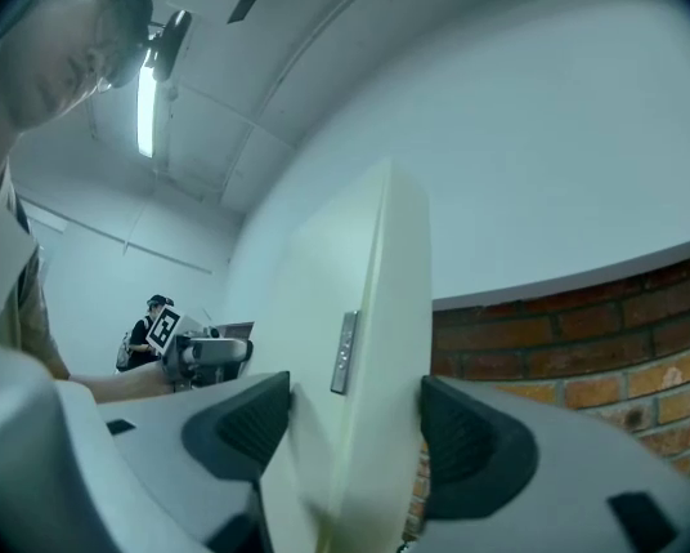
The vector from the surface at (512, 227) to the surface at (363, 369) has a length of 0.298 metres.
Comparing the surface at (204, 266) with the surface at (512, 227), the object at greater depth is the surface at (204, 266).
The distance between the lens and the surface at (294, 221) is 0.933 metres.
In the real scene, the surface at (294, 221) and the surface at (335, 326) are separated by 0.920 metres, point to point.
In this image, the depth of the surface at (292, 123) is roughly 1.519 metres.
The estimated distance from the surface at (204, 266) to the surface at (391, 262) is 2.999 metres.
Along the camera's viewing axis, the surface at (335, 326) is 0.100 metres out.
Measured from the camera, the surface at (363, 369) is 0.075 metres away.
